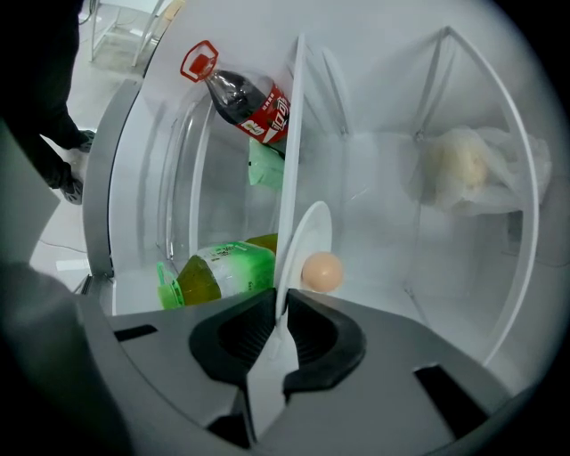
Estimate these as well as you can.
Query: dist the brown egg seen at column 321, row 272 to point column 237, row 183? Roughly is fine. Write numbers in words.
Result: Thirty-nine centimetres.
Query: Identify whichever of the brown egg seen at column 321, row 272 and point column 352, row 167 lies farther from the camera.
Result: Point column 352, row 167.
Query: which of point column 237, row 183 and point column 273, row 143 does the camera see from farther away
Result: Point column 237, row 183.
Query: Point column 186, row 287 — depth? Roughly is fine. Write numbers in words.
Result: Thirteen centimetres.
